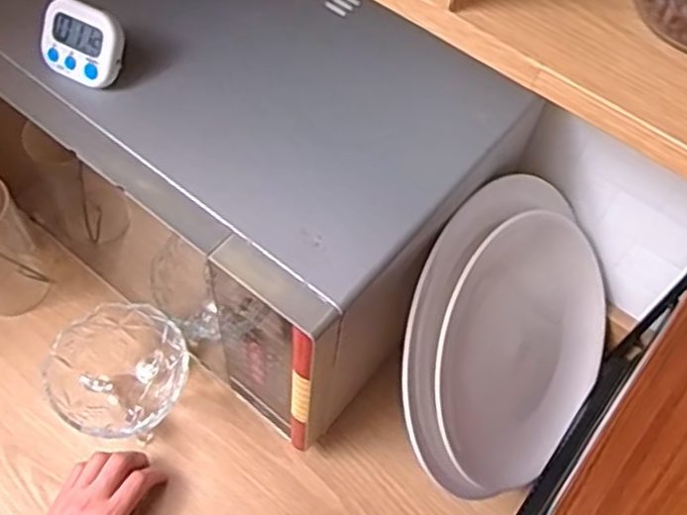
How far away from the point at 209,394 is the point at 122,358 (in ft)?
0.319

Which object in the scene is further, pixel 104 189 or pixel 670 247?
pixel 104 189

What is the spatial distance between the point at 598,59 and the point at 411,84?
0.249 meters

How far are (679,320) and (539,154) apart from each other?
0.743ft

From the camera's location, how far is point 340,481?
2.286ft

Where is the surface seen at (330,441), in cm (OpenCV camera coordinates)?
(-1.3, 18.6, 71.6)

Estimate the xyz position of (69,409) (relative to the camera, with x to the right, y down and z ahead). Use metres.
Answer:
(-0.254, 0.141, 0.651)

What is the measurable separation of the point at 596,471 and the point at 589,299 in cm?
31.8

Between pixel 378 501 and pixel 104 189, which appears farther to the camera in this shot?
pixel 104 189

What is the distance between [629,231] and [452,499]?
0.310m

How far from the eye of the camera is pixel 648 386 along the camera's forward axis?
483 millimetres

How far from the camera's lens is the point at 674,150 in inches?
13.76

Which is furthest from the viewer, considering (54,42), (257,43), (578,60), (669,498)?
(257,43)

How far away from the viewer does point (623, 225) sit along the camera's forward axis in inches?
27.18

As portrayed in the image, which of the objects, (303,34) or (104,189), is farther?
(104,189)

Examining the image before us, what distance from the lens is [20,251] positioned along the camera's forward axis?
77.8cm

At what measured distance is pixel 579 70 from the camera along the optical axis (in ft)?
1.204

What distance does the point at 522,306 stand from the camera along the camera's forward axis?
669 millimetres

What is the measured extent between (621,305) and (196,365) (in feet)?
1.464

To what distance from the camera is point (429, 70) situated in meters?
0.614

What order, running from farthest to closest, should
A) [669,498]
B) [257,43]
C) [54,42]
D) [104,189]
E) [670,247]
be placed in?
1. [104,189]
2. [670,247]
3. [257,43]
4. [54,42]
5. [669,498]

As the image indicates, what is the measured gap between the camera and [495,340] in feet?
2.135

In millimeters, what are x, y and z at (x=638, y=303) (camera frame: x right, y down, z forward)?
(297, 46, 722)
